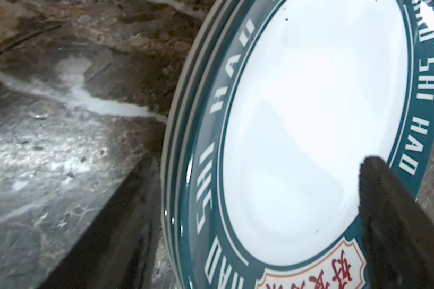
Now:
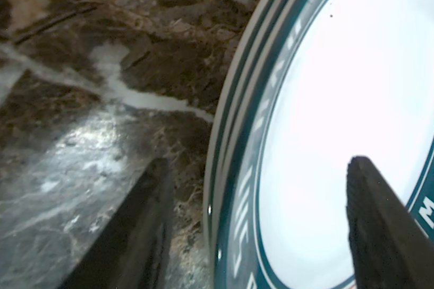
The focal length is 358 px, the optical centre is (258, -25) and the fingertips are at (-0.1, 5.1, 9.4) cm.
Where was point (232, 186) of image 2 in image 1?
[186, 183]
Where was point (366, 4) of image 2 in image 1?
[318, 13]
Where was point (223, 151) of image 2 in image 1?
[177, 150]
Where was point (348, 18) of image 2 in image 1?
[300, 25]
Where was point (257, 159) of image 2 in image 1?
[216, 153]
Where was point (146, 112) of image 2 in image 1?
[109, 117]
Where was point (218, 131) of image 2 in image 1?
[171, 132]
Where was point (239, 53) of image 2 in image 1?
[189, 60]
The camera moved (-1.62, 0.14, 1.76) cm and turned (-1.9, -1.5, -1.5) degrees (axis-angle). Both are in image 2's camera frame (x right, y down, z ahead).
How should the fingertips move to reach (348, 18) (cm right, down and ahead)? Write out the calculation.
In image 1: (300, 25)
Lens distortion: small
With the camera's turn undone = (300, 25) rotated by (1.9, 1.5, 1.5) degrees = (308, 14)
Shift in x = 308 − 348 = -40 px
Pixels from centre = 308 − 258 = 50 px
Depth = (focal length × move right − pixels from centre × move ahead) / shift = (358 × (-1.62) − 50 × 1.76) / (-40) = (-579.96 − 88) / (-40) = -667.96 / (-40) = 16.7 cm
Right of the camera = (x − centre x) × depth / focal length = (348 − 258) × 16.7 / 358 = 4.2 cm
Down from the camera = (y − centre y) × depth / focal length = (18 − (-25)) × 16.7 / 358 = 2.0 cm
Offset = (right, down, depth) − fingertips = (4.2, 2.0, 16.7) − (-0.1, 5.1, 9.4) = (4.3, -3.1, 7.3) cm
Between the fingers? no
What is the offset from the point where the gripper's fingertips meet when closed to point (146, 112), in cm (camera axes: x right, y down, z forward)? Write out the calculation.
In image 1: (109, 117)
Lens distortion: small
With the camera's turn undone = (109, 117) rotated by (1.9, 1.5, 1.5) degrees = (118, 98)
Shift in x = 118 − 146 = -28 px
Pixels from centre = 118 − 258 = -140 px
Depth = (focal length × move right − pixels from centre × move ahead) / shift = (358 × (-1.62) − (-140) × 1.76) / (-28) = (-579.96 − (-246.4)) / (-28) = -333.56 / (-28) = 11.9 cm
Right of the camera ≈ -3.7 cm
Down from the camera ≈ 4.2 cm
Offset = (right, down, depth) − fingertips = (-3.7, 4.2, 11.9) − (-0.1, 5.1, 9.4) = (-3.6, -0.9, 2.5) cm
Between the fingers? no
